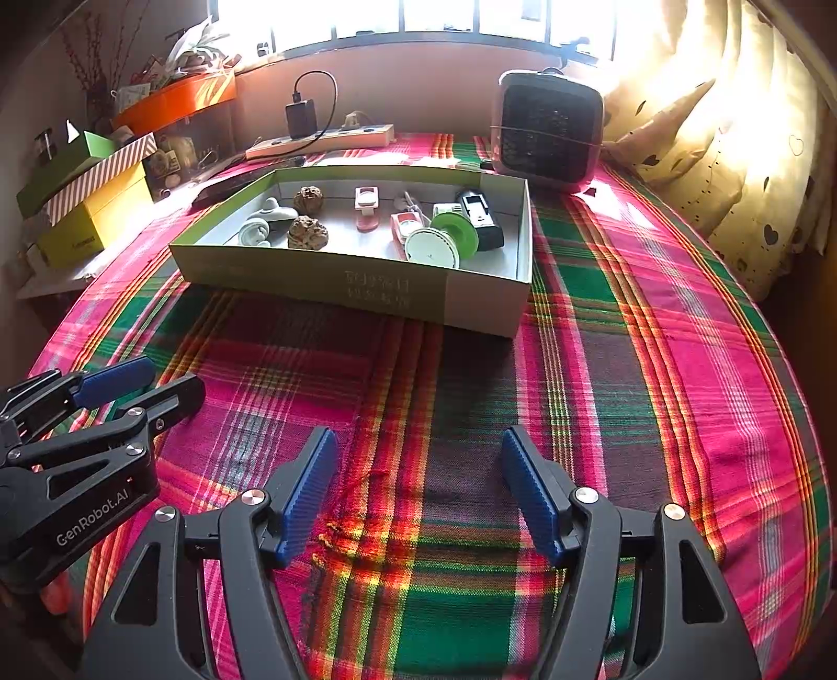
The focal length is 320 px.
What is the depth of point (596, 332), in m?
0.16
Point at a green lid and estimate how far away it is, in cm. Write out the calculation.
Pixel: (454, 225)
Edge pixels: (439, 212), (476, 252)
Size in pixels = sqrt((476 - 439)**2 + (252 - 212)**2) = 54 px
Physical size ~ 3.3 cm
Distance = focal length * physical size / size in pixels = 320 * 3.3 / 54 = 19.6 cm
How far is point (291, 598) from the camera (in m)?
0.08
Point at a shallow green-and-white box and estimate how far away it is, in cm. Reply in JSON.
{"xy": [484, 296], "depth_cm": 14.3}
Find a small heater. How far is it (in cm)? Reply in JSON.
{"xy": [547, 126], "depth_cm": 24.2}
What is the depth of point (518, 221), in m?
0.24
